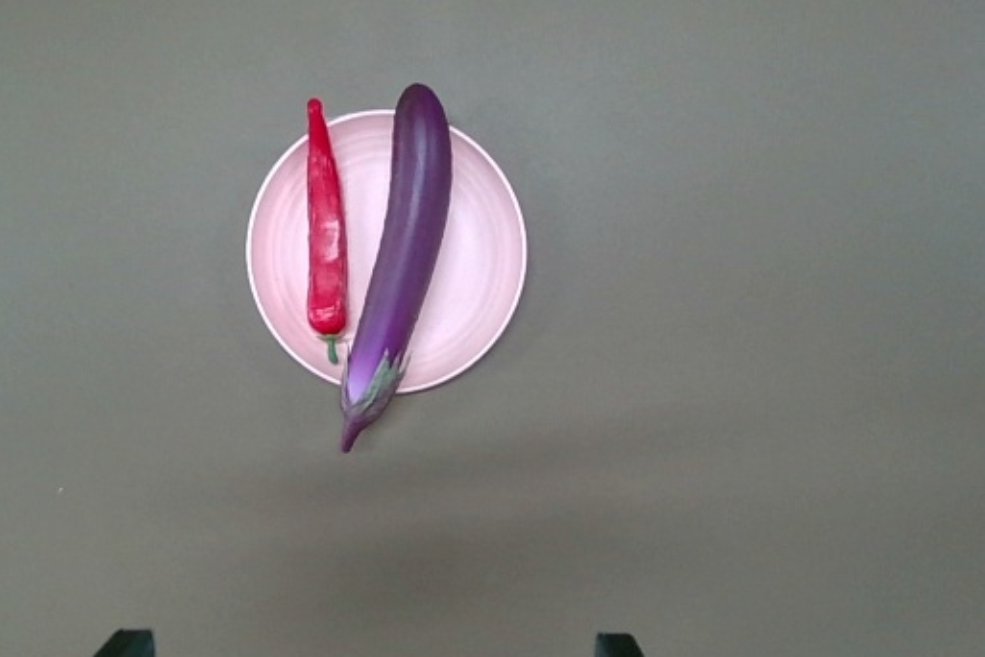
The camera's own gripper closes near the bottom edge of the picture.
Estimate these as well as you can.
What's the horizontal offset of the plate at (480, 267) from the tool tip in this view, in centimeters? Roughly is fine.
Looks like 5 centimeters to the right.
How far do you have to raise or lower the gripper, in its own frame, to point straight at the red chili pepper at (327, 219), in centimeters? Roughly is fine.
It's 13 centimeters up in the gripper's frame.
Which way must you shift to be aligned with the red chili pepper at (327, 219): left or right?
Left, that's it.
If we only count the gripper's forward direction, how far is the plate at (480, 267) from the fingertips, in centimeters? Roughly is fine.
The plate at (480, 267): 38 centimeters.
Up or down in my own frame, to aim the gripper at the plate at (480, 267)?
You'd move up.
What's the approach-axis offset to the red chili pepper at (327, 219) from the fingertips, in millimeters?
364 millimeters ahead.
